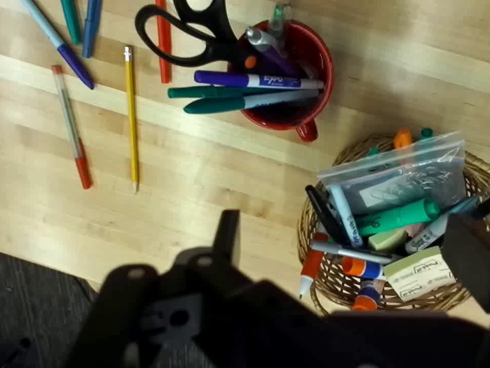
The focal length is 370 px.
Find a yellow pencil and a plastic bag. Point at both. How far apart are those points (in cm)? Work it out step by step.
Yellow pencil: pixel (128, 49), depth: about 39.8 cm
Plastic bag: pixel (412, 173), depth: about 28.3 cm
Difference across the image: about 29.2 cm
Depth difference = 39.8 - 28.3 = 11.5 cm
Straight-line distance = sqrt(difference across the image^2 + depth difference^2) = sqrt(29.2^2 + 11.5^2) = 31.4 cm
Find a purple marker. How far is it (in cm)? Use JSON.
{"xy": [233, 79], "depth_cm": 30.5}
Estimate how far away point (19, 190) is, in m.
0.497
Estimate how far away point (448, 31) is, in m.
0.356
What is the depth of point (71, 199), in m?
0.490
